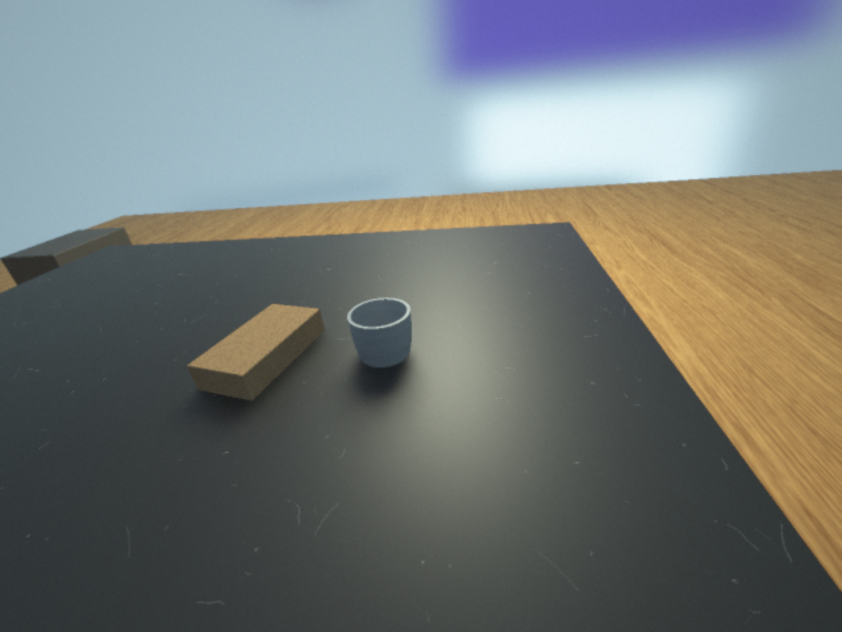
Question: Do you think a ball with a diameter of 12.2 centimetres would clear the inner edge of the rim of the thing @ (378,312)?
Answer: No

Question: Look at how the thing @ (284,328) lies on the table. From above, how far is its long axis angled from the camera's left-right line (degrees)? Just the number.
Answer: 70

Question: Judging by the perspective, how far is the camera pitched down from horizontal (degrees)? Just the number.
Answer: 29

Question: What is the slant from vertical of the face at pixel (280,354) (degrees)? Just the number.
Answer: 1

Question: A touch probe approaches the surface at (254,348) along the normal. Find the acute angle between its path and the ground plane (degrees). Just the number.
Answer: 90

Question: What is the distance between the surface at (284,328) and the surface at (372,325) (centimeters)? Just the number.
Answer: 10.3

